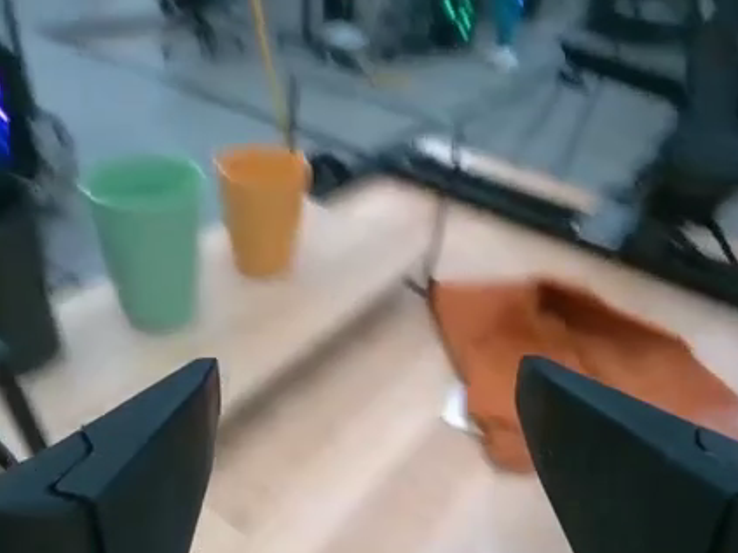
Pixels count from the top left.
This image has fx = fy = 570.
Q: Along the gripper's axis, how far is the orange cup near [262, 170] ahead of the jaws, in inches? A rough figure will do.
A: About 16 in
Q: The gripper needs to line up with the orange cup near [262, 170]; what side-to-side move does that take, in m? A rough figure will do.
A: Left: 0.06 m
